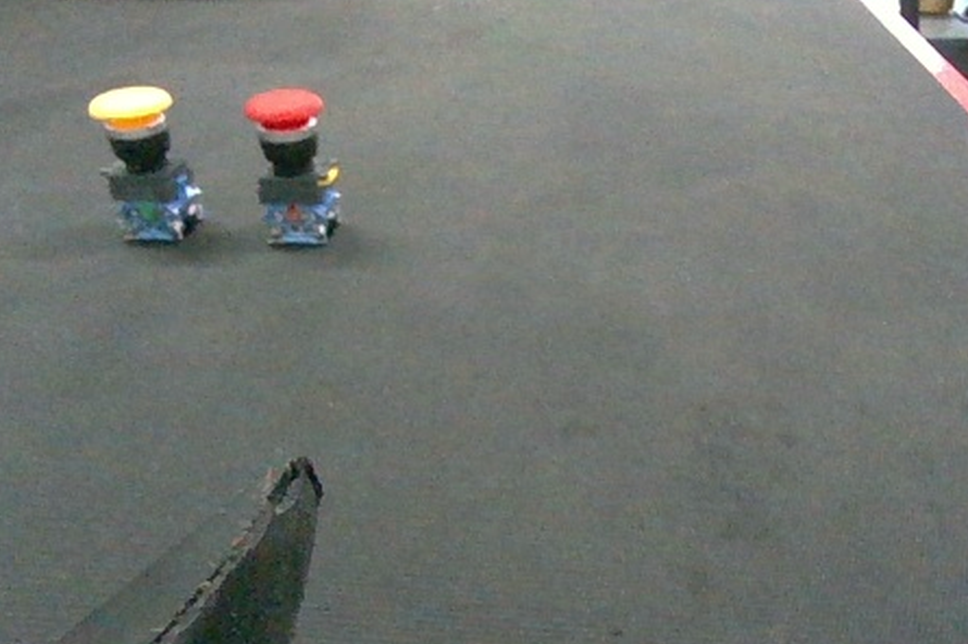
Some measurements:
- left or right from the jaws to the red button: left
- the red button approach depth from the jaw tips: 14.0 inches
